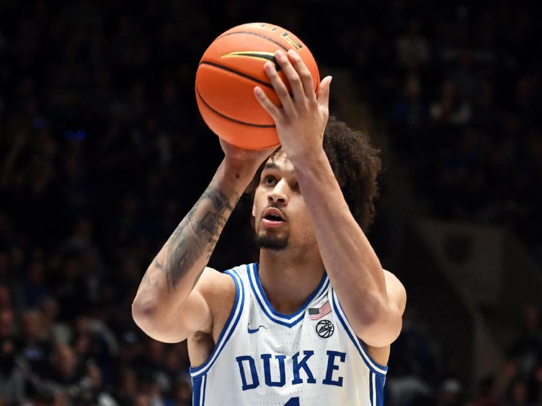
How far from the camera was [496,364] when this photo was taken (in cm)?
1205

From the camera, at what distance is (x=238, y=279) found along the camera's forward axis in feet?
11.4

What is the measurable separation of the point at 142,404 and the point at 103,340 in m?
0.95

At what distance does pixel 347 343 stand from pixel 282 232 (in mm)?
447

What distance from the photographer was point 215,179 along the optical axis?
3133mm

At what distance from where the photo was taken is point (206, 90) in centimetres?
302

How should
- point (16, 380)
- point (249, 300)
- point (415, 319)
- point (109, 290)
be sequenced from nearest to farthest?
point (249, 300), point (16, 380), point (109, 290), point (415, 319)

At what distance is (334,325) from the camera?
330 centimetres

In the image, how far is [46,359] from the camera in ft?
26.0

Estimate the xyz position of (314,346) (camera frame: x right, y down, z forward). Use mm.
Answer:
(152, 500, 3248)

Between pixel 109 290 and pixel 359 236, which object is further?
pixel 109 290

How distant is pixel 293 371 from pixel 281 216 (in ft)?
1.77

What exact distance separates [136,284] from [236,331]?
241 inches

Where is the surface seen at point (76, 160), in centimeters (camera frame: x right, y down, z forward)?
(-200, -44, 963)

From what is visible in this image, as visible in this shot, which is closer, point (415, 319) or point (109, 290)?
point (109, 290)

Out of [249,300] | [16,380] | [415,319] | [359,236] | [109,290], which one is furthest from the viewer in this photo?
[415,319]

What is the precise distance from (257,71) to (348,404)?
118cm

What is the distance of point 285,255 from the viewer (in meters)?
3.45

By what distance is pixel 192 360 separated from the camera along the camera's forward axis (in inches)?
132

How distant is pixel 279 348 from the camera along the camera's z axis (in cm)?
325

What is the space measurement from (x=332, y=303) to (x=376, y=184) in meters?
0.67

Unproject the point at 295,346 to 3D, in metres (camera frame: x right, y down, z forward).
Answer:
(0.08, 0.50, 3.26)
